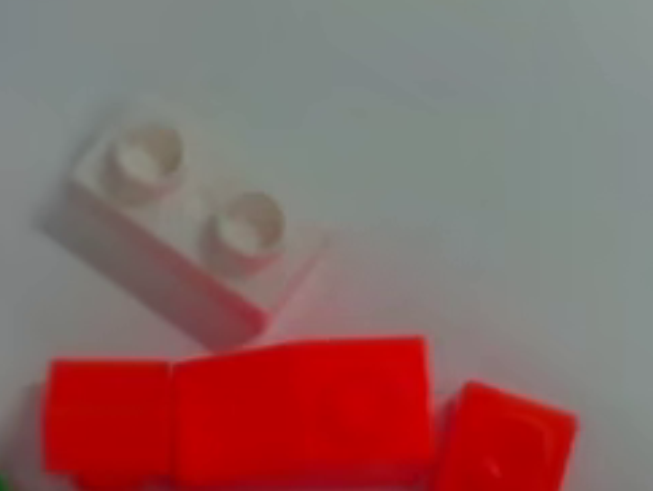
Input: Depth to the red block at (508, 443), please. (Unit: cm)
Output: approximately 20.8 cm
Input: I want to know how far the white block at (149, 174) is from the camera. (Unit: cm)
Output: approximately 21.1 cm
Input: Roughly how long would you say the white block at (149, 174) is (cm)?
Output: approximately 3.2 cm
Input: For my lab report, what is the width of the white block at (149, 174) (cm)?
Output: approximately 1.5 cm
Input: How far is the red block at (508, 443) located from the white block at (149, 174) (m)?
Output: approximately 0.057 m
